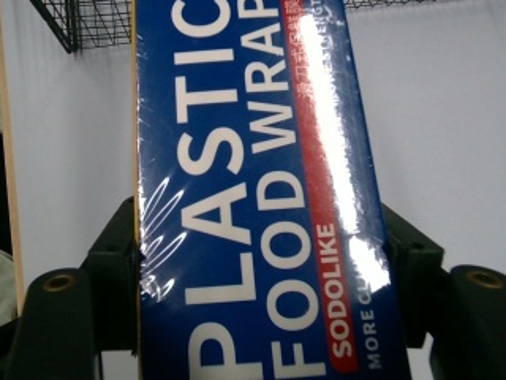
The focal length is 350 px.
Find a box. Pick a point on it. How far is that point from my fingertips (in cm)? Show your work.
Where the fingertips would meet: at (244, 209), depth: about 11.2 cm
Box: at (271, 303), depth: about 7.1 cm
Ahead = object depth - fingertip depth = 7.1 - 11.2 = -4.1 cm
Right of the fingertips: about 0.2 cm
Down from the fingertips: about 1.7 cm
Straight-line distance = sqrt(ahead^2 + right^2 + down^2) = sqrt((-4.1)^2 + 0.2^2 + 1.7^2) = 4.4 cm
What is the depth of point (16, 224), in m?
0.256
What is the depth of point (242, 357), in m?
0.068
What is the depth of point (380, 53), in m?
0.274
